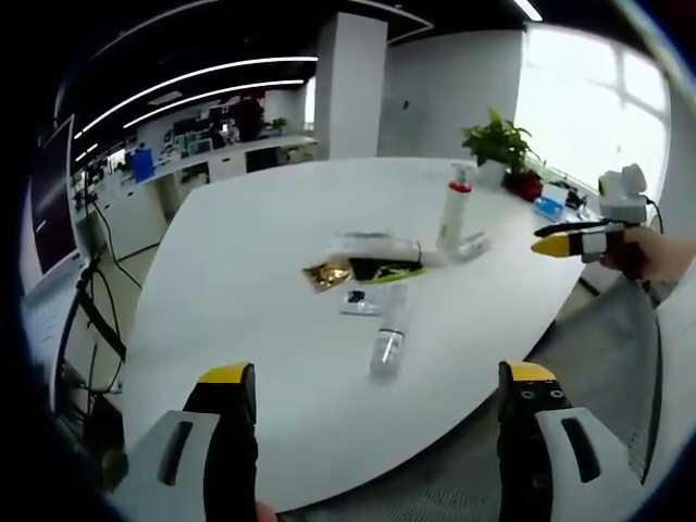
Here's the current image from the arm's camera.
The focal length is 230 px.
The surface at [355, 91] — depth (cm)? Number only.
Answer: 218.8
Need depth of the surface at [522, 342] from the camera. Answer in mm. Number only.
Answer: 259
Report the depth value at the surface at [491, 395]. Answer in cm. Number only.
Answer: 20.2
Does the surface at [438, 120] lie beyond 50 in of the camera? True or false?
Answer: True.
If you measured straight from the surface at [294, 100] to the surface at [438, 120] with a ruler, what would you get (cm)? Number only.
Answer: 409.1
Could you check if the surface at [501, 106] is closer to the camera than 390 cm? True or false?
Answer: True.
